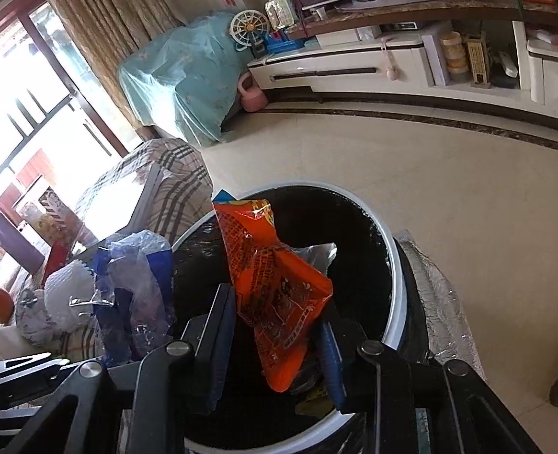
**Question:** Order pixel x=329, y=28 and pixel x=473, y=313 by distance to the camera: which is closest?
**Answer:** Pixel x=473, y=313

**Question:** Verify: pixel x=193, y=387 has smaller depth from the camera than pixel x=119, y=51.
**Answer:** Yes

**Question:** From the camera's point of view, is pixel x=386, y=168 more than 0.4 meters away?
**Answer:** Yes

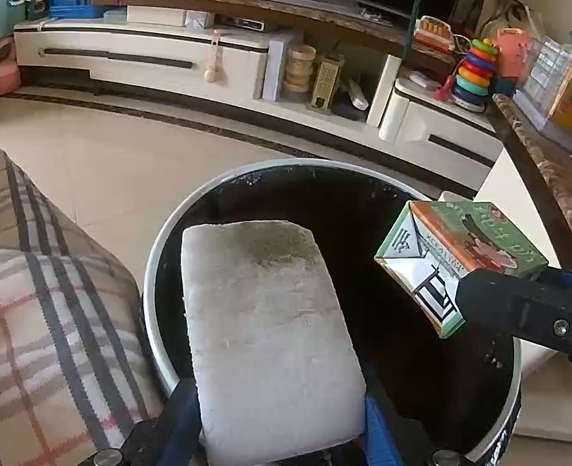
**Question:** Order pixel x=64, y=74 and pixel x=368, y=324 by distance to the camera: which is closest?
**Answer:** Pixel x=368, y=324

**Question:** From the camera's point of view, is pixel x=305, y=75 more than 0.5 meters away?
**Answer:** Yes

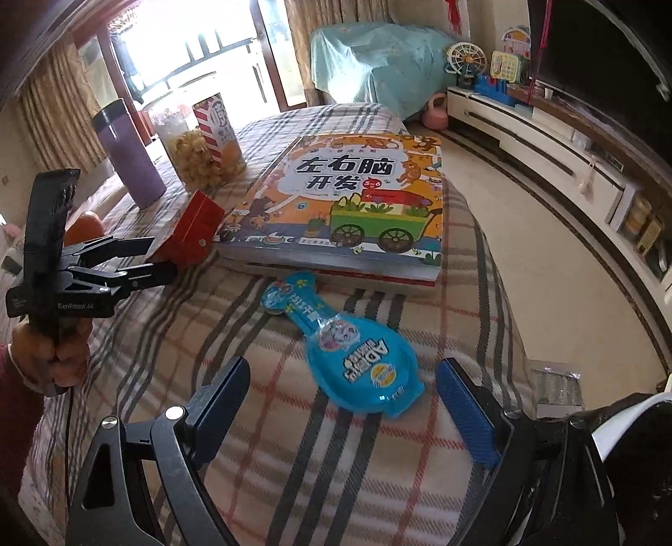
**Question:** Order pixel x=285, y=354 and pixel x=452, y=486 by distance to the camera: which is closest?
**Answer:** Pixel x=452, y=486

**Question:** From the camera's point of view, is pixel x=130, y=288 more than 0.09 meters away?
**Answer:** Yes

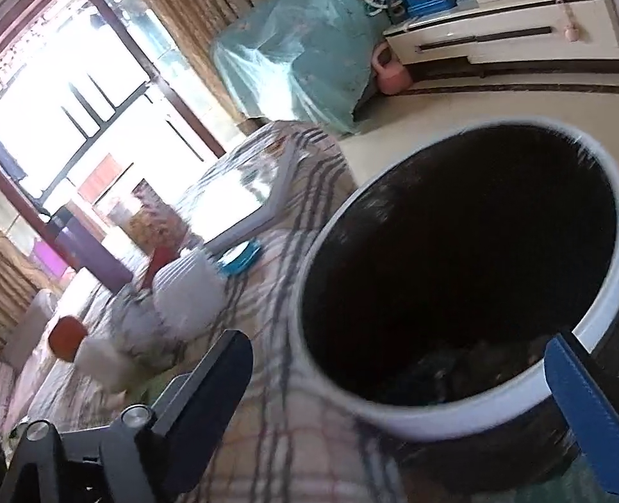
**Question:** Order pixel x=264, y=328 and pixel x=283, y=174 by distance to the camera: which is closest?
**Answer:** Pixel x=264, y=328

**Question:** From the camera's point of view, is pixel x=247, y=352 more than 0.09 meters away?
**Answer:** Yes

